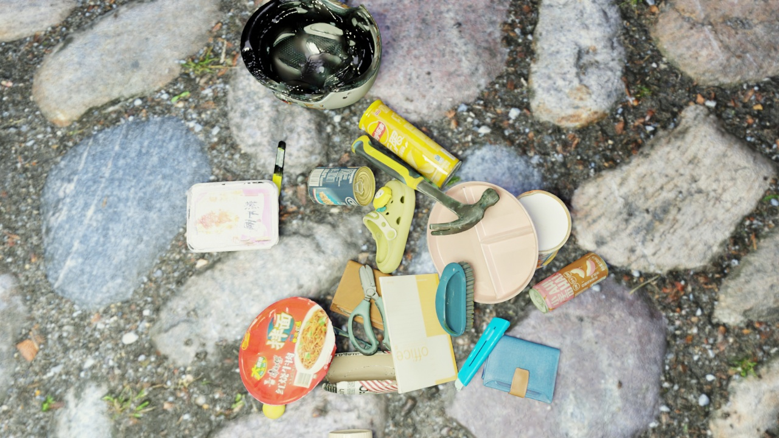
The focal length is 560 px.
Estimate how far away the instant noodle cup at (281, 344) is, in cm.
100.5
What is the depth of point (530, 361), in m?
1.026
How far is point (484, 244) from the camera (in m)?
1.019
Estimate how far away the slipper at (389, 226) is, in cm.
106.9
